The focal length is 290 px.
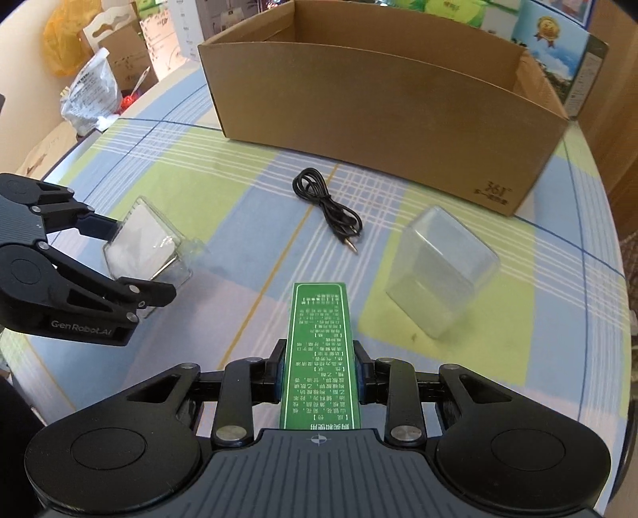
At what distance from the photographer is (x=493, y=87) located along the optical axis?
0.156 metres

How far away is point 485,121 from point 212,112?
0.347m

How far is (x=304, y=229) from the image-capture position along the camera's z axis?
0.846ft

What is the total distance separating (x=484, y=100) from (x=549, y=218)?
17.9cm

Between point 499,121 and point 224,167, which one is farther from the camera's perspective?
point 224,167

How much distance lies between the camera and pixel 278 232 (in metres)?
0.257

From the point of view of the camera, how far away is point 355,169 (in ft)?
0.961

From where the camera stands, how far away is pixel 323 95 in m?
0.227

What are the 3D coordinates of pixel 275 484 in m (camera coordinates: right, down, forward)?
(-0.008, 0.037, 0.043)

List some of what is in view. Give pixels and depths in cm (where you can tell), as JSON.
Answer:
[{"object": "big open cardboard box", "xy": [379, 119], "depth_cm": 22.9}, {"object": "long green box", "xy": [320, 338], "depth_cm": 11.4}, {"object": "coiled black cable", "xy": [326, 203]}, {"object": "translucent plastic container", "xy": [438, 275], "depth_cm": 15.7}]

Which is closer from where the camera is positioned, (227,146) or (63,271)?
(63,271)

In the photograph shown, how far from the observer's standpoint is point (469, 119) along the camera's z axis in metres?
0.190

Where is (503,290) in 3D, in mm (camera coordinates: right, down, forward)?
(161, 13, 225)

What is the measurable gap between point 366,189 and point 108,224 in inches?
9.23

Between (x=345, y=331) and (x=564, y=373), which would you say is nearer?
(x=345, y=331)

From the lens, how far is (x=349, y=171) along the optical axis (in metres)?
0.292

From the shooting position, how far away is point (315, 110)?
0.801 ft

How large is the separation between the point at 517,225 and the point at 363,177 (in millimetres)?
170
